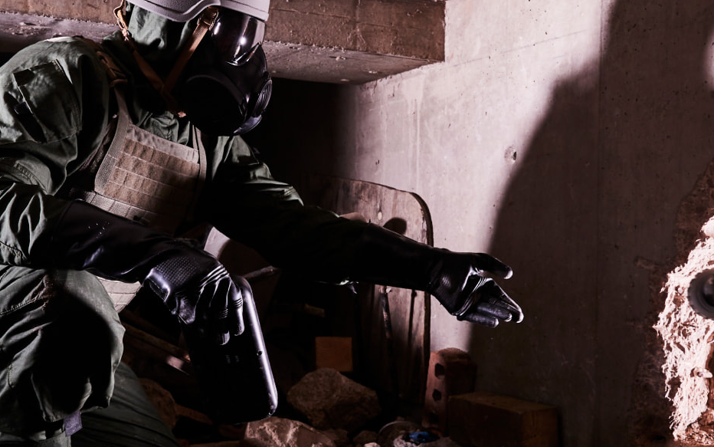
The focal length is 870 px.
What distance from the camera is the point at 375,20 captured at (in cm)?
415

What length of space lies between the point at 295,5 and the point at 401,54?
0.59m

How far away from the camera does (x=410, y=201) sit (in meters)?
4.49

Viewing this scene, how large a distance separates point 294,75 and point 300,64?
32 centimetres

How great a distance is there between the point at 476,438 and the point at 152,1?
7.40 feet

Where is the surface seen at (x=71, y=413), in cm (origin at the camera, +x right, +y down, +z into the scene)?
(-74, 49, 219)

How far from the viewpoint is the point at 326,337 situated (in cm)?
480

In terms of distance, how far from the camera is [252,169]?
9.28 ft

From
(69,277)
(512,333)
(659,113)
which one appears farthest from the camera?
(512,333)

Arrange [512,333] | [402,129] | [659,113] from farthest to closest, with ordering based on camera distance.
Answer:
[402,129]
[512,333]
[659,113]

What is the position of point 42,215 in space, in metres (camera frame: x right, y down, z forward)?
(-0.71, -0.02, 1.93)

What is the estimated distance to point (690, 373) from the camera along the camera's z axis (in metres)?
3.25

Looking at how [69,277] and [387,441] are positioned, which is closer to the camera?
[69,277]

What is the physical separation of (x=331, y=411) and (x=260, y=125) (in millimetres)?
2927

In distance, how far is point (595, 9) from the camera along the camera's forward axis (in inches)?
134

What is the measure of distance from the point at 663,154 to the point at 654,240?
12.0 inches

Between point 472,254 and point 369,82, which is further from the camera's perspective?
point 369,82

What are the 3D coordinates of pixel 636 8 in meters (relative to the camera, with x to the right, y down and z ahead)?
(1.01, -0.78, 3.24)

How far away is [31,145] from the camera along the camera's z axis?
211cm

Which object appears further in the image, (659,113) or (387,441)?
(387,441)

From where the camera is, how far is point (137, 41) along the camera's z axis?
2465 mm

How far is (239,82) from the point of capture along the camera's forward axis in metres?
2.48

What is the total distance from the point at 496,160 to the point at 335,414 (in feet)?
4.69
